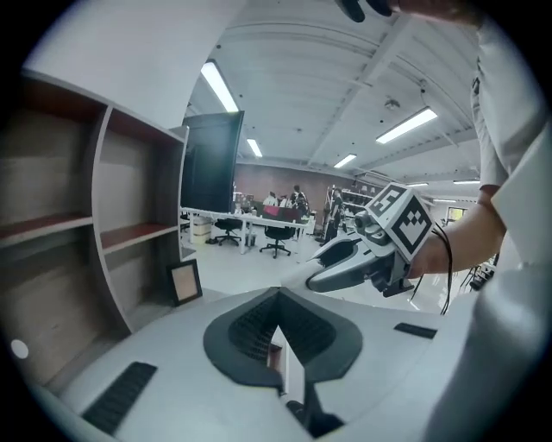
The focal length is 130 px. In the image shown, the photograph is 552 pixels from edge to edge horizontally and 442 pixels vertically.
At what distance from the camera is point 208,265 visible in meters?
1.963

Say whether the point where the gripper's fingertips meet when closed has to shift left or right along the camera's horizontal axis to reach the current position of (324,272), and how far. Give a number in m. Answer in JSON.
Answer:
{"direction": "right", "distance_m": 0.063}

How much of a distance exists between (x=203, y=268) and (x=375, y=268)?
2.223m

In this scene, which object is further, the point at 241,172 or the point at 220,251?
the point at 241,172

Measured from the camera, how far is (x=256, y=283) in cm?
174.9

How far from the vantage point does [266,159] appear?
166.32 inches

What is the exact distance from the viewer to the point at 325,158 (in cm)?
403.4

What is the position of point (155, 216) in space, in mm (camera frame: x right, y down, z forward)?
(-419, -21, 365)

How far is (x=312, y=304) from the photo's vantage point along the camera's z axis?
0.072 m

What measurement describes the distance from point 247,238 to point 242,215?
809 mm

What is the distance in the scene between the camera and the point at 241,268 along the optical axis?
2.079 meters

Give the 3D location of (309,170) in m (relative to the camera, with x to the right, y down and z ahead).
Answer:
(1.223, -1.805, 4.260)

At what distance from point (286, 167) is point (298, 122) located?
73.90 inches

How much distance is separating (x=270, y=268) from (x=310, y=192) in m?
3.166

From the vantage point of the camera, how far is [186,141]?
333 millimetres

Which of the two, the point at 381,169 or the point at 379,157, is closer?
the point at 379,157

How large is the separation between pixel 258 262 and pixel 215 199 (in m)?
1.777

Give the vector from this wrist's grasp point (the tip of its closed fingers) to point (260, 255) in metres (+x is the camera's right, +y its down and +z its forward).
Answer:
(-0.300, 0.648, 2.514)

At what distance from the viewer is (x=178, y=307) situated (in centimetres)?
35.0

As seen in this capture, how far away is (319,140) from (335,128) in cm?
92.6

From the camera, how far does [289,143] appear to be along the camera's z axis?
351.9 cm

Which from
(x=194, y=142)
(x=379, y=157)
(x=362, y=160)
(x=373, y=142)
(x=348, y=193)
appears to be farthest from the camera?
(x=348, y=193)

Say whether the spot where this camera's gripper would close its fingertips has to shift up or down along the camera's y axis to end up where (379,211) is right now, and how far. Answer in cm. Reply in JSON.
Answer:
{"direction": "up", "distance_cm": 6.8}

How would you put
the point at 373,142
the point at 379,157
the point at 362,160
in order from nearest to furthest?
1. the point at 373,142
2. the point at 379,157
3. the point at 362,160

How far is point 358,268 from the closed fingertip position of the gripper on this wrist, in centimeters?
10.3

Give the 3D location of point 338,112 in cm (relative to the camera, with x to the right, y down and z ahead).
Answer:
(114.1, -194.4, 175.1)

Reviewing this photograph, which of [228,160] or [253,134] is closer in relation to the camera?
[228,160]
